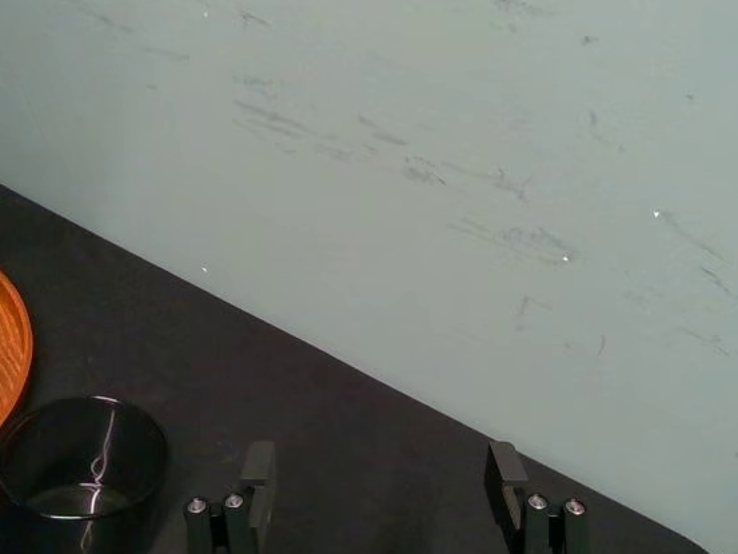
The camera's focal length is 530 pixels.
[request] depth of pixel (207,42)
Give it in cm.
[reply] 41.4cm
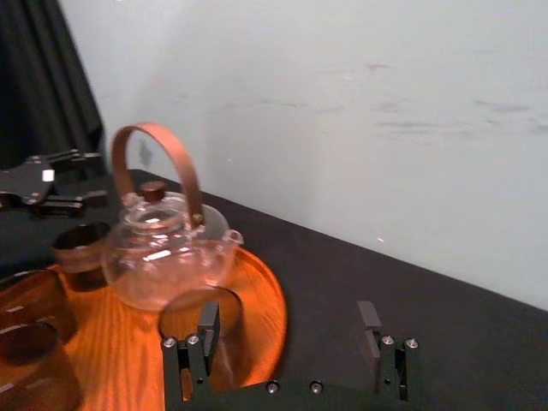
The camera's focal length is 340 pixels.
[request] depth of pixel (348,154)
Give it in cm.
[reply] 43.6cm
